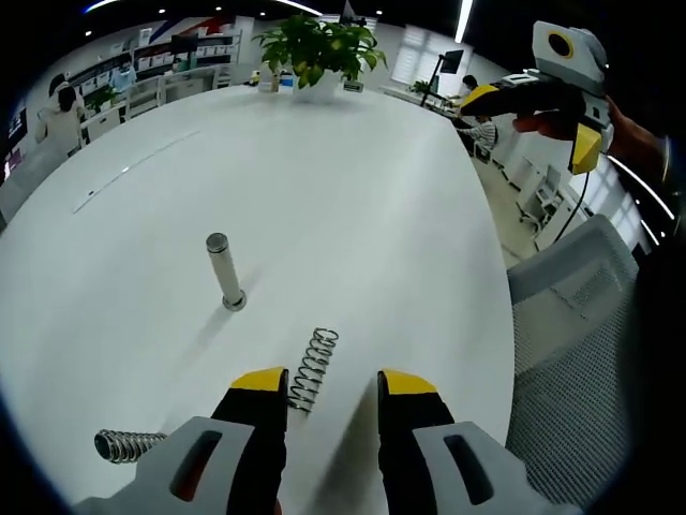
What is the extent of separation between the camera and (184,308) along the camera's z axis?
130 mm

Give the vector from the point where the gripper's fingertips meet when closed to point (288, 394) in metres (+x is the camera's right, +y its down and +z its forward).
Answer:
(-0.031, 0.014, -0.002)

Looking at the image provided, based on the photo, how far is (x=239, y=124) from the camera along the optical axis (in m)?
0.37

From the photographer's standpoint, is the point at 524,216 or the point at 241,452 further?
the point at 524,216

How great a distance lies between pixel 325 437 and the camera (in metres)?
0.10

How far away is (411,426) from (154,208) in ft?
0.93

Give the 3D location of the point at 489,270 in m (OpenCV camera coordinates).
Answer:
(0.174, 0.004, 0.219)

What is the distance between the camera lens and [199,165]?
24.5 cm

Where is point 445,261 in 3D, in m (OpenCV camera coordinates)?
(0.109, -0.006, 0.211)

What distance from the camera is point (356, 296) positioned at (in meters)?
0.17

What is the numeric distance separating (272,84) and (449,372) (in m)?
0.95

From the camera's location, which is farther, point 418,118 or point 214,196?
point 418,118

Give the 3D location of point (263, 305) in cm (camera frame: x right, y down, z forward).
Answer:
(-5.0, 2.5, 14.7)

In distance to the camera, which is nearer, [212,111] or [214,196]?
[214,196]

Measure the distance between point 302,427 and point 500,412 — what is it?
0.15 metres

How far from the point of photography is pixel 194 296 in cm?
13.8

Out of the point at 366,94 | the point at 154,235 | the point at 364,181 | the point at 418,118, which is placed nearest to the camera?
the point at 154,235

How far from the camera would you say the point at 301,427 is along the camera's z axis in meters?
0.10

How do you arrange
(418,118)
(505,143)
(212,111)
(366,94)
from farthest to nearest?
1. (505,143)
2. (366,94)
3. (418,118)
4. (212,111)

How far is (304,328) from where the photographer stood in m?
0.14

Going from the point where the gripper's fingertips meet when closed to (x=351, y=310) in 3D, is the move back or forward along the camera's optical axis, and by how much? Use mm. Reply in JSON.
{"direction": "forward", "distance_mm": 41}

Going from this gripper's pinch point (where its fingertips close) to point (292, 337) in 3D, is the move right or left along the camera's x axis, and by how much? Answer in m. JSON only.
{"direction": "left", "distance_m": 0.032}

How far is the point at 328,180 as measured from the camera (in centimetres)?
26.2

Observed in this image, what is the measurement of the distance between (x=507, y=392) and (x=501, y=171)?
18.878ft

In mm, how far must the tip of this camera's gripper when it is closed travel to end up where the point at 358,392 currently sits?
20

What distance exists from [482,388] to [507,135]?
5.74 metres

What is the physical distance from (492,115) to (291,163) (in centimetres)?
24.7
